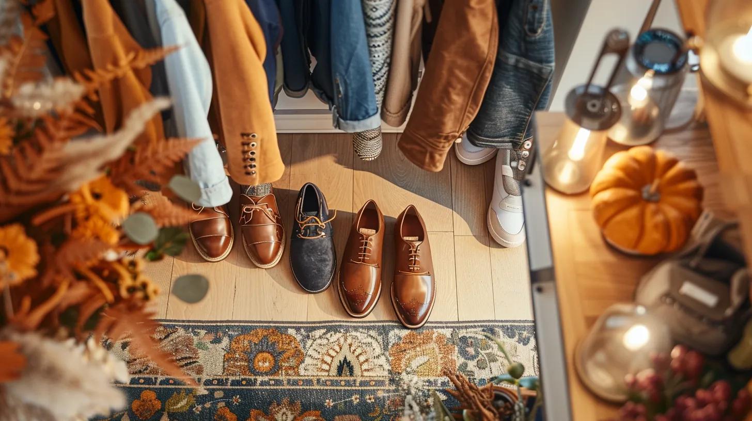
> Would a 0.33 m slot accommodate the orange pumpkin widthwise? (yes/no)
yes
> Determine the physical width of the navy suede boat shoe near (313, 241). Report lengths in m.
0.09 m
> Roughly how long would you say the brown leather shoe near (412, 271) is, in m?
0.27 m
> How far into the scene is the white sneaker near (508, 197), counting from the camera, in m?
1.68 m
